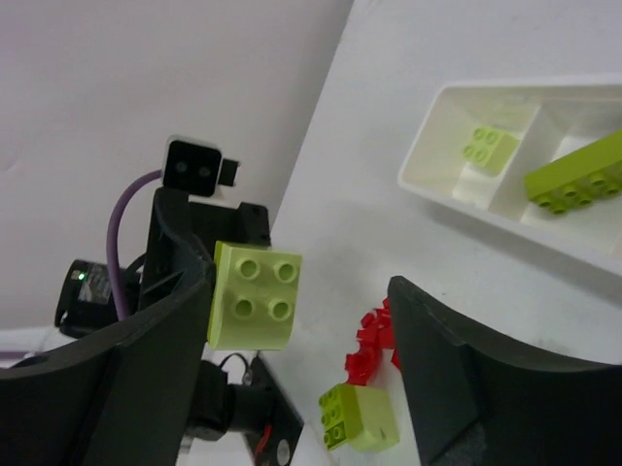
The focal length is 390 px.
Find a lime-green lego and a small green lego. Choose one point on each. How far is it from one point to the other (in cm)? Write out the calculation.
Lime-green lego: at (254, 303), depth ≈ 16.4 cm
Small green lego: at (491, 148), depth ≈ 30.7 cm
Gap across the image ≈ 19.6 cm
Depth gap = 30.7 - 16.4 = 14.3 cm
Straight-line distance = √(gap across the image² + depth gap²) = √(19.6² + 14.3²) = 24.3 cm
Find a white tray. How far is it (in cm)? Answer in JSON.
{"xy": [556, 116], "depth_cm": 26.4}
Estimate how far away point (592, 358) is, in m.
0.23
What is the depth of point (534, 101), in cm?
26.3
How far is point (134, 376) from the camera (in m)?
0.09
